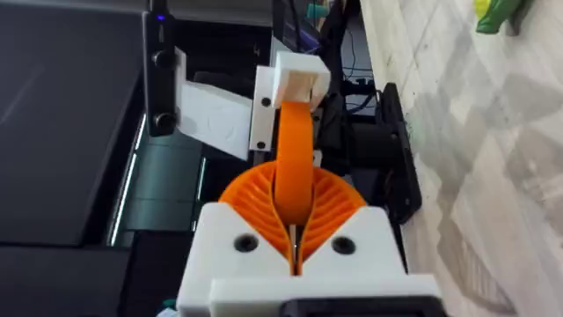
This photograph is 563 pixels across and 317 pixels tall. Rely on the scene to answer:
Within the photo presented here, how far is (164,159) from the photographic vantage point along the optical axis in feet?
12.843

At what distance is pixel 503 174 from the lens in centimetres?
24.3

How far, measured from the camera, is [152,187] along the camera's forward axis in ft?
12.312

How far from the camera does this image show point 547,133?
0.206 metres

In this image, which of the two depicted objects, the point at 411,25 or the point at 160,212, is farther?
the point at 160,212

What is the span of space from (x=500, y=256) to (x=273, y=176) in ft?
0.649

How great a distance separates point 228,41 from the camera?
3431mm

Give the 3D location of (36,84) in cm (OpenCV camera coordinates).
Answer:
(-215.4, -59.8, 278.0)

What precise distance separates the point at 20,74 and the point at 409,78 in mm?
3493

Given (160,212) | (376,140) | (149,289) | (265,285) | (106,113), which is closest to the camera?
(265,285)

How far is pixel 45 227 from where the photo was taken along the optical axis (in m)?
2.202

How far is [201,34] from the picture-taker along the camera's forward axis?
344.1cm

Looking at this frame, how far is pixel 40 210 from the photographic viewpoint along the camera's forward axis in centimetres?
226.1

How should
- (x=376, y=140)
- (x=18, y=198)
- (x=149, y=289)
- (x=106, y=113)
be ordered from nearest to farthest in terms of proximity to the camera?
1. (x=376, y=140)
2. (x=149, y=289)
3. (x=18, y=198)
4. (x=106, y=113)

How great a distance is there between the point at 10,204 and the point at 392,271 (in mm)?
2937

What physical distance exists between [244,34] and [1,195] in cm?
253.6

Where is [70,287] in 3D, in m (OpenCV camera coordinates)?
(-1.203, 0.749, 1.800)

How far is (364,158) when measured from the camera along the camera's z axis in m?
0.406

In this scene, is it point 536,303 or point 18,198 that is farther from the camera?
point 18,198

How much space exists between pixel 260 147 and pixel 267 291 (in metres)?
0.188

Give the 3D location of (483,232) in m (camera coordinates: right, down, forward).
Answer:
(0.162, 0.065, 0.263)

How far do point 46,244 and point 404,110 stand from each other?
253.5cm

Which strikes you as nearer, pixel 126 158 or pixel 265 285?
pixel 265 285
